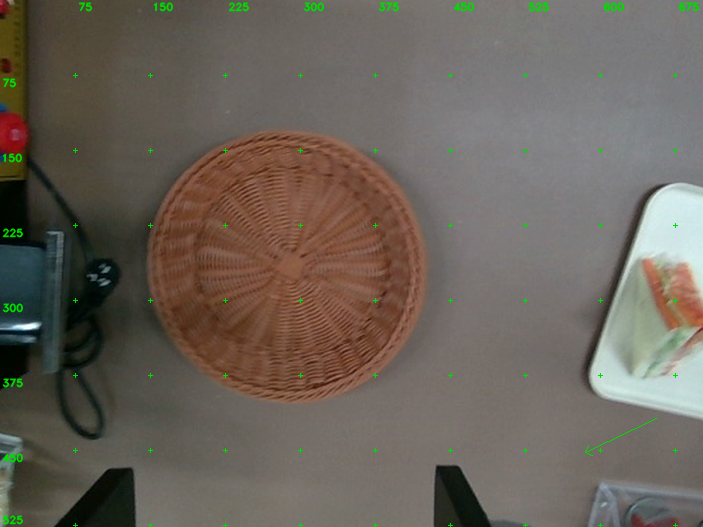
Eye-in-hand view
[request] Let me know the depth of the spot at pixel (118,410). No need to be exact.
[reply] Maybe 638 millimeters.
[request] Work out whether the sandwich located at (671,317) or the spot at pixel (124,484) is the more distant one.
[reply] The sandwich located at (671,317), it's more distant.
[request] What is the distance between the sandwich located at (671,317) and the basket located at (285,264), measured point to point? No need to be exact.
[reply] I get 409 millimeters.
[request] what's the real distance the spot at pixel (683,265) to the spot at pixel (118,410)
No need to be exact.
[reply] About 693 millimeters, straight-line.
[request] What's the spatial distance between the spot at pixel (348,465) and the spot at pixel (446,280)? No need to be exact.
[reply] Roughly 265 millimeters in a straight line.
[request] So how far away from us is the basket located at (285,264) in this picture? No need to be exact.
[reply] Approximately 588 millimeters.
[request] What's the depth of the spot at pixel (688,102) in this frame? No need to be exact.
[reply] That's 567 millimeters.
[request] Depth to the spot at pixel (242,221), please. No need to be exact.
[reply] It's 578 millimeters away.
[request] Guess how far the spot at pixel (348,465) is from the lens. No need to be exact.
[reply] Depth: 652 millimeters.
